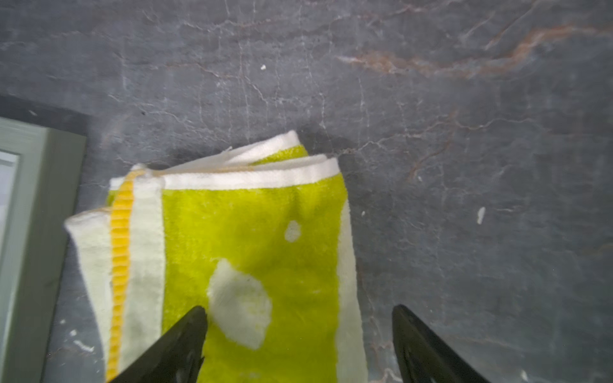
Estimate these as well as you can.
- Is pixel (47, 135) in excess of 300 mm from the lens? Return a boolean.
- false
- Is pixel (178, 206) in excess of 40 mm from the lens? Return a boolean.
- true
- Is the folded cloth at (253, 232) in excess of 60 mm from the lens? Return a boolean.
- true
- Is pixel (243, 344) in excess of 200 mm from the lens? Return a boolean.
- false
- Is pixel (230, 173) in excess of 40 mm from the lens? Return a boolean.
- true
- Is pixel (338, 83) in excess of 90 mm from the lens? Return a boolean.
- true
